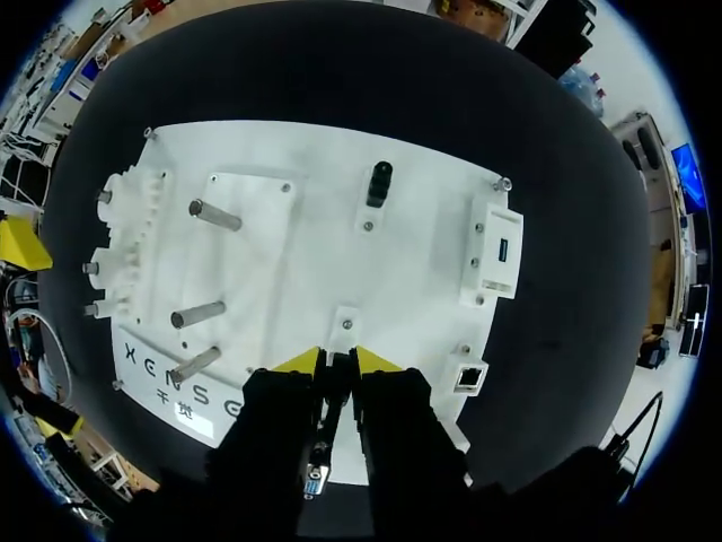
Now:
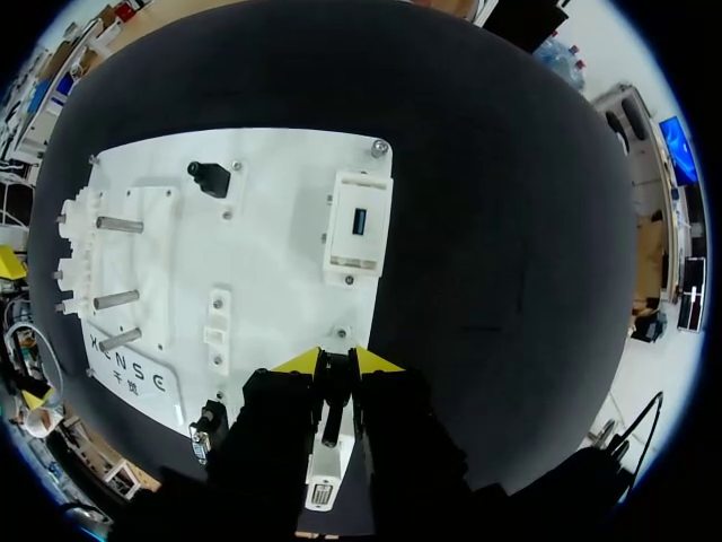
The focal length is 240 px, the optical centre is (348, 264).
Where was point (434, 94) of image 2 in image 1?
[526, 137]
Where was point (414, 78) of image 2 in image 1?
[511, 119]
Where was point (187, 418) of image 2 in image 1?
hidden
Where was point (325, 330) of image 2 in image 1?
[451, 347]
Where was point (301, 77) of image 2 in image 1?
[421, 96]
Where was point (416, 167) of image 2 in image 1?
[519, 203]
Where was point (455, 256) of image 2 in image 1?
[540, 281]
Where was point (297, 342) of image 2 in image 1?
[422, 358]
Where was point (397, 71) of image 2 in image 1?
[498, 110]
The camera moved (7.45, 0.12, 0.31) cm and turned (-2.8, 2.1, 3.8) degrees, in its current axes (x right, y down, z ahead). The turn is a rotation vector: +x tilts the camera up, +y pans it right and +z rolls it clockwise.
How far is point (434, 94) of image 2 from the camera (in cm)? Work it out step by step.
Match in image 1: (526, 137)
Lens distortion: too large to triangulate
Estimated depth ≈ 13.5 cm
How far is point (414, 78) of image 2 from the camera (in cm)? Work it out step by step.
Match in image 1: (511, 119)
Lens distortion: too large to triangulate
Estimated depth ≈ 13.4 cm
